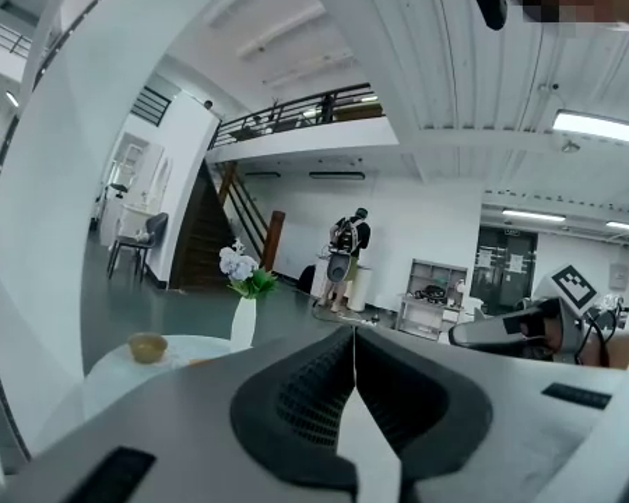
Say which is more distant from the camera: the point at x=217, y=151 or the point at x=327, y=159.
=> The point at x=217, y=151.
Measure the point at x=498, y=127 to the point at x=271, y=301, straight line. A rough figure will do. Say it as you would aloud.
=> Three hundred sixty-four centimetres.
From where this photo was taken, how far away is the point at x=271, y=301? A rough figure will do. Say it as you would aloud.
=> Three hundred four centimetres.
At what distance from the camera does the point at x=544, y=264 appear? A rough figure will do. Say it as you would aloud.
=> Three hundred thirty-six centimetres.
